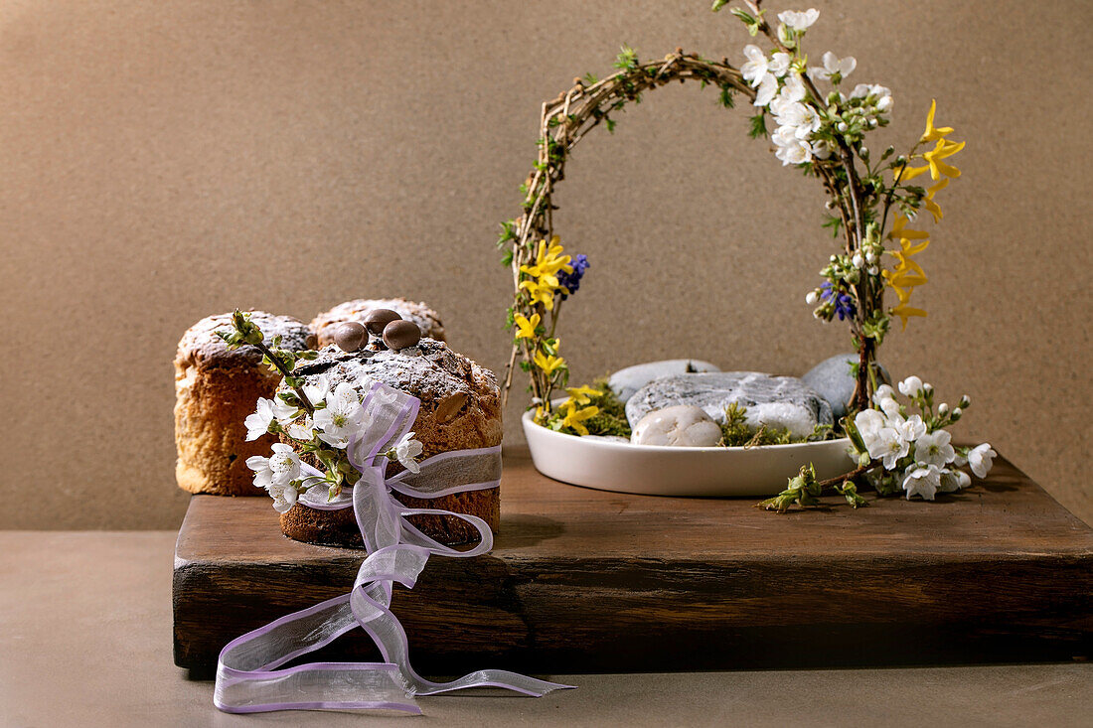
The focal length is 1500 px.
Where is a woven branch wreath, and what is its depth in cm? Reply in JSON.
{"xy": [538, 204], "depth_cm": 96.6}
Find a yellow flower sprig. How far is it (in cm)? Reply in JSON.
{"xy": [903, 232], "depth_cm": 91.4}
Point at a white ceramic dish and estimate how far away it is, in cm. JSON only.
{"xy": [678, 466], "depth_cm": 89.7}
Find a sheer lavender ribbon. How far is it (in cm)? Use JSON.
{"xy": [371, 587], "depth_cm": 76.2}
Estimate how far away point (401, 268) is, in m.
1.11
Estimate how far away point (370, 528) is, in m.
0.77
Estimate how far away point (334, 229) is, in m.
1.10
